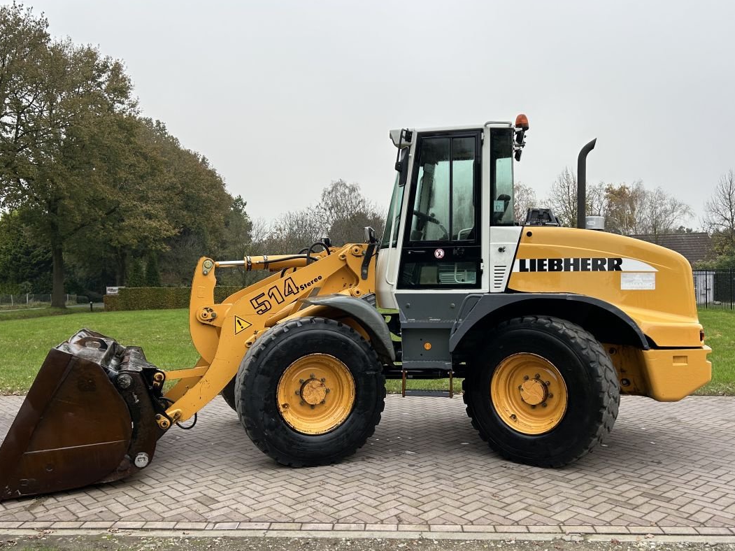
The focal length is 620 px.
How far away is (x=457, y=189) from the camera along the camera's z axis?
582 centimetres

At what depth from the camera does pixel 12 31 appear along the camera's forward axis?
96.0 ft

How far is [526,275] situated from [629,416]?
10.4ft

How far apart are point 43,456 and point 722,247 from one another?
130 ft

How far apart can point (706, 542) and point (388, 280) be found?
10.7 ft

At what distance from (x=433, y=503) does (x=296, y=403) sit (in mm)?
1545

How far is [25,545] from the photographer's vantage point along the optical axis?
386 centimetres

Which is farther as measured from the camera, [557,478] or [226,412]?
[226,412]

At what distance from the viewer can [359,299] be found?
561 centimetres

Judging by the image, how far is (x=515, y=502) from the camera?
14.8 ft

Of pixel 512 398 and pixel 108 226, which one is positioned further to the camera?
pixel 108 226

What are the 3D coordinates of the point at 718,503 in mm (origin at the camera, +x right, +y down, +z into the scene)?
(2551, 1660, 4499)

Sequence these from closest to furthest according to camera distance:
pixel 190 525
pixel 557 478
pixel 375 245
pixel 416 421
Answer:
pixel 190 525 < pixel 557 478 < pixel 375 245 < pixel 416 421

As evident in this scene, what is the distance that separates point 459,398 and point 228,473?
4331mm

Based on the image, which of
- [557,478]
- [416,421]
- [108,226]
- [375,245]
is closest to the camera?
[557,478]

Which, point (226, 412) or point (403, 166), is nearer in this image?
point (403, 166)

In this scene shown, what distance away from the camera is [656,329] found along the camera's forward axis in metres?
5.38

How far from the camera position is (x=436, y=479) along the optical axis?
16.7 feet

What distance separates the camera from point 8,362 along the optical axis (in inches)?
494

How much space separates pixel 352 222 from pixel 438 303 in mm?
27405

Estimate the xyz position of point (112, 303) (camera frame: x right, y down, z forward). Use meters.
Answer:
(-14.24, 1.55, 34.80)

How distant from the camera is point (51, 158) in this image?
101 ft

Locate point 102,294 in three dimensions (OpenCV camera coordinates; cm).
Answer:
(-2275, 160, 5342)
